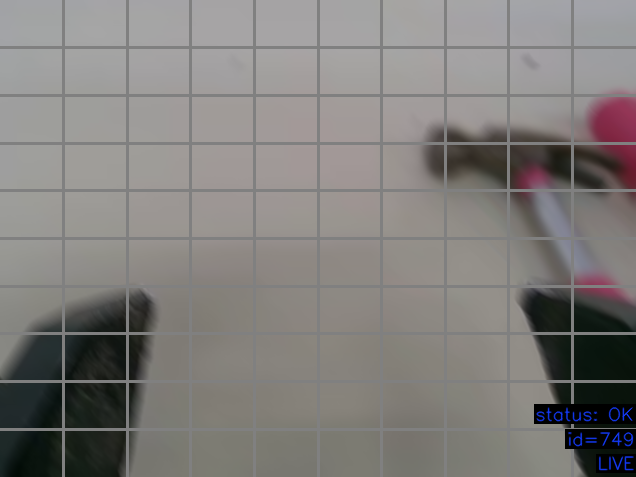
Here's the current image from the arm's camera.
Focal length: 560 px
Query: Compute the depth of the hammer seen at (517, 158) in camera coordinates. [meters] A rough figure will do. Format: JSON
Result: {"result_m": 0.21}
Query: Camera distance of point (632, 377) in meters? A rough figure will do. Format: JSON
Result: {"result_m": 0.07}
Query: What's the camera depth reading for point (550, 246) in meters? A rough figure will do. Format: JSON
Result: {"result_m": 0.19}
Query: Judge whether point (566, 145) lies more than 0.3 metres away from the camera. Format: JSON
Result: {"result": false}
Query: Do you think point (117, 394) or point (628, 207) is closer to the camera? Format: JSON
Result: {"result": "point (117, 394)"}
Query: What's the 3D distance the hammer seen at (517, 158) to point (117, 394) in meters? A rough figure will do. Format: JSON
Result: {"result_m": 0.17}
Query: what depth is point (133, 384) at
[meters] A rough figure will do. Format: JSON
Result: {"result_m": 0.09}
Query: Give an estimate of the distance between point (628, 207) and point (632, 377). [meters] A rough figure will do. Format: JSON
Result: {"result_m": 0.16}
